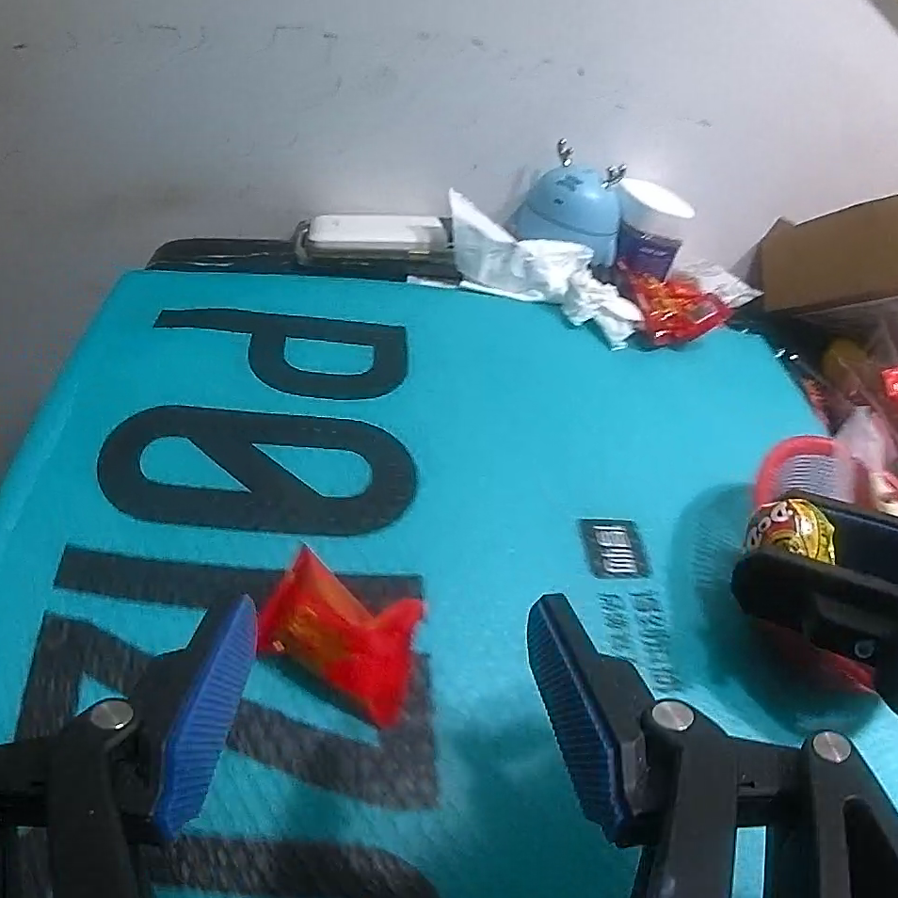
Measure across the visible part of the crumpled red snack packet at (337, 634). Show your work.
True span ≈ 6.4 cm
Opposite edges: (267, 603), (413, 669)
Span in the image = sqrt((413 - 267)^2 + (669 - 603)^2) = 160 px
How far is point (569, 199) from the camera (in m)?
0.423
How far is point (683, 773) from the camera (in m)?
0.062
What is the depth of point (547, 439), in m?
0.346
